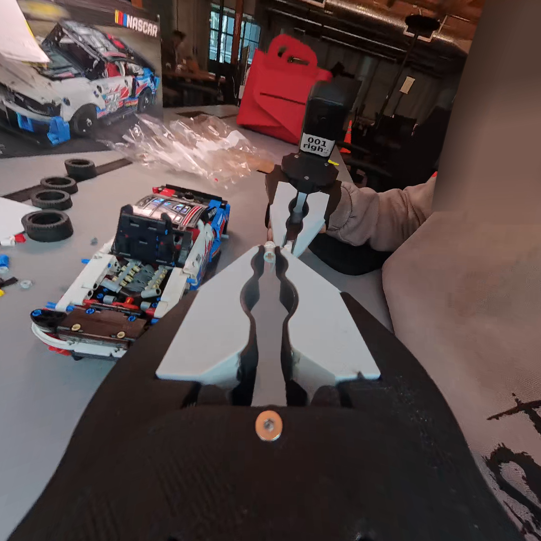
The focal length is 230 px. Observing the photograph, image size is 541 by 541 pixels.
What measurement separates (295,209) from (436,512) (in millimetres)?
293

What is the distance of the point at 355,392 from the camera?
6.1 centimetres

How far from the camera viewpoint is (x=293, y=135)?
3.024ft

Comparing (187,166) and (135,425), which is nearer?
(135,425)

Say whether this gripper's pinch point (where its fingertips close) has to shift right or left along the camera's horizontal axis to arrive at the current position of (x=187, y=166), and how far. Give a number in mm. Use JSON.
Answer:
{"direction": "left", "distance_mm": 185}

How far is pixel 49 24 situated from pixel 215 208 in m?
0.412

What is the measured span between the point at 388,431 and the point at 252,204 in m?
0.489

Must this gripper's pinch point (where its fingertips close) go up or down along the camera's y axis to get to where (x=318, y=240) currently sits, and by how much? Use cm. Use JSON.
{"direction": "up", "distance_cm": 3.8}

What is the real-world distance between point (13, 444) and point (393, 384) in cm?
22.5

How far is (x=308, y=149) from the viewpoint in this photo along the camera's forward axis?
29.3 cm

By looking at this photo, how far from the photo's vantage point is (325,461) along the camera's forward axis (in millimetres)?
45

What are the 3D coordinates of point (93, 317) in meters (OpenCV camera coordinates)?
(-0.141, 0.038, 0.180)

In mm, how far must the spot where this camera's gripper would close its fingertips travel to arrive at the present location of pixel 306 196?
145

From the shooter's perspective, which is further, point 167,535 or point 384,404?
point 384,404

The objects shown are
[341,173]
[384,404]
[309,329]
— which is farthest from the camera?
[341,173]

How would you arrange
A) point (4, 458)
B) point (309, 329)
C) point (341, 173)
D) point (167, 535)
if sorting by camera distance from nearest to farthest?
point (167, 535), point (309, 329), point (4, 458), point (341, 173)

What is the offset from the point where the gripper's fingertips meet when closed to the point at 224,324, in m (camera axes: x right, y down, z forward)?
(-0.016, 0.034, -0.073)

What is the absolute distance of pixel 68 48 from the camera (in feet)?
1.291

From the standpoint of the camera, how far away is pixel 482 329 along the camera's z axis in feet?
0.698

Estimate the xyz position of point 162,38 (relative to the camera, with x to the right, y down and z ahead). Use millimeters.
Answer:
(-1143, -2451, 2400)

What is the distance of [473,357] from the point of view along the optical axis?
210 mm

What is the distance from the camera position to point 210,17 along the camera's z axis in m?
4.656

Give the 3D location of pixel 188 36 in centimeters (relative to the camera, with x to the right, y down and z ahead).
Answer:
(-163.7, -468.4, 453.8)

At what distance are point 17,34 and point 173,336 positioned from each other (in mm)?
538

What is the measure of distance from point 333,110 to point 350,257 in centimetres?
22.2

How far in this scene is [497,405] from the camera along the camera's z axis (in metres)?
0.180

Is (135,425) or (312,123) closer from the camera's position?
(135,425)
